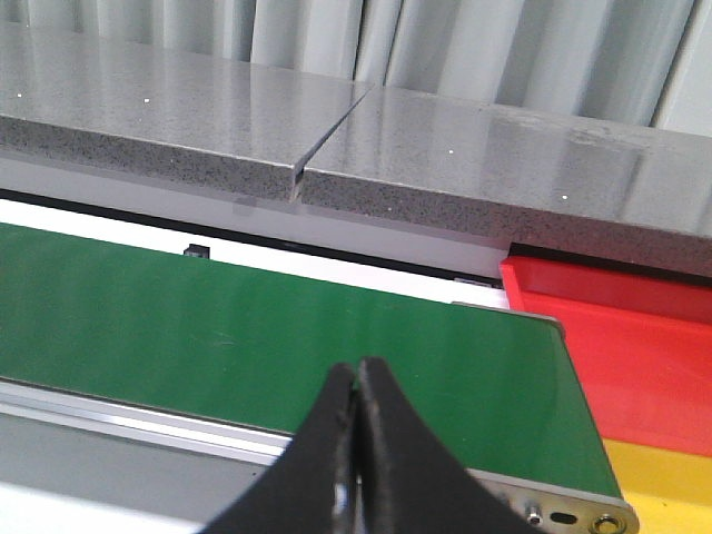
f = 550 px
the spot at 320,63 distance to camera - 45 inches
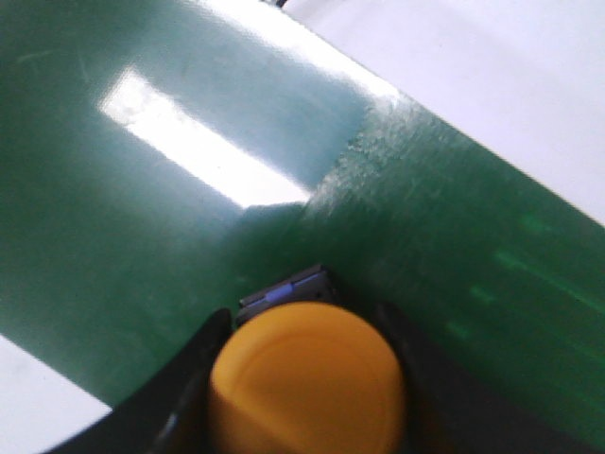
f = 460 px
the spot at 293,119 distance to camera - 6 inches
